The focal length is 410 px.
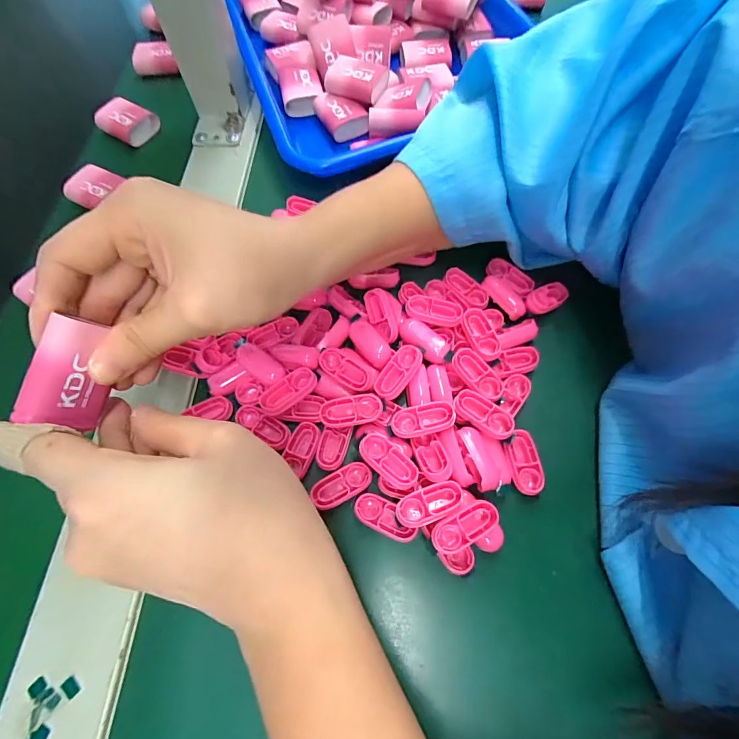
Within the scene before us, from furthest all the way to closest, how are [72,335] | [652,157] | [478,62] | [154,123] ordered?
[154,123] > [478,62] > [652,157] > [72,335]

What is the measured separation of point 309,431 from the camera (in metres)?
0.229

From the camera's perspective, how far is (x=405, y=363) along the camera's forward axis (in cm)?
23.1

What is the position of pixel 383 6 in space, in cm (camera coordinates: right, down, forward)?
(1.3, -32.4, 36.4)

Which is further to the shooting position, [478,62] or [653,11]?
[478,62]

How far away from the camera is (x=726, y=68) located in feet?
0.477

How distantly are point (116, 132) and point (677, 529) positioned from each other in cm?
46.5

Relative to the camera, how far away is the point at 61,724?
18.1cm

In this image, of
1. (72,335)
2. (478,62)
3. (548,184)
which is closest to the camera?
(72,335)

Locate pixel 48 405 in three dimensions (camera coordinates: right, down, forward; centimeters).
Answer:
(-12.9, 1.4, 16.4)

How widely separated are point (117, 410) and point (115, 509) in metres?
0.084

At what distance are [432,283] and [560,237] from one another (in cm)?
7.9

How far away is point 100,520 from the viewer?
0.129m

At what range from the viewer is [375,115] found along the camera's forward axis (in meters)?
0.299

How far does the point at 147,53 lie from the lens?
381mm

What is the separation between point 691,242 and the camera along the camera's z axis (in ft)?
0.594

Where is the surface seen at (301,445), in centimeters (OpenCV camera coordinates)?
(-3.7, 4.2, 22.6)

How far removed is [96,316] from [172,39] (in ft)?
0.791

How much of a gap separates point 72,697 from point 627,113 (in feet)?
1.211

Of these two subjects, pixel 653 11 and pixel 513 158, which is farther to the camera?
pixel 513 158

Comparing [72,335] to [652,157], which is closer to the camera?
[72,335]

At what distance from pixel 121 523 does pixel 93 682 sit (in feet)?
0.394

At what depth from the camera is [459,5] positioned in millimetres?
346
